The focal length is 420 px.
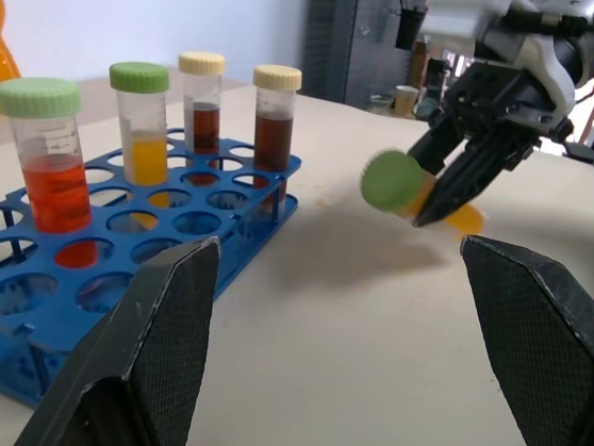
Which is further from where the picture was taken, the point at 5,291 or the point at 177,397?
the point at 5,291

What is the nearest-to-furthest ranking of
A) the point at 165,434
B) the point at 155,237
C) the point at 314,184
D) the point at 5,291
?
the point at 165,434
the point at 5,291
the point at 155,237
the point at 314,184

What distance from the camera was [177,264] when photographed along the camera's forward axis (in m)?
0.08

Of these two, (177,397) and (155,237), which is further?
(155,237)

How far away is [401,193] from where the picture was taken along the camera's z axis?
0.861ft

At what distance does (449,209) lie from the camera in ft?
0.88

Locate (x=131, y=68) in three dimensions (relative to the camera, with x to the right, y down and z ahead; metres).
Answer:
(-0.097, -0.091, 0.245)

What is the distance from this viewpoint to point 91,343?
0.06m

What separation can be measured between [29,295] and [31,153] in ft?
0.22

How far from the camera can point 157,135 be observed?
26.9cm

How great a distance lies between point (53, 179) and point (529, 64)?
0.27 metres

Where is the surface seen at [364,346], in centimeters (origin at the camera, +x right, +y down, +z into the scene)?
(3.7, 6.8, 23.4)

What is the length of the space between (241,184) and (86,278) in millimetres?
180

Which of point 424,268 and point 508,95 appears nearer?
point 508,95

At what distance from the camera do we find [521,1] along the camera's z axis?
0.21m

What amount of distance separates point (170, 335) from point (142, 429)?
0.049 feet

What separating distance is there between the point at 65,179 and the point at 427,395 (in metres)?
0.21

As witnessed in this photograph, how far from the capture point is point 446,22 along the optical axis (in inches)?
8.35

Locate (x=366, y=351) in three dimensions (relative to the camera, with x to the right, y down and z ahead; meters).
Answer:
(0.038, 0.070, 0.230)

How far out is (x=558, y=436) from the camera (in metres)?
0.07

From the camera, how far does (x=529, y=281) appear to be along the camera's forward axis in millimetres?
73

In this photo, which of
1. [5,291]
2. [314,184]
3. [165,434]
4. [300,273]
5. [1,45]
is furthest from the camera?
[1,45]

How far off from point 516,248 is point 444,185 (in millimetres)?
187
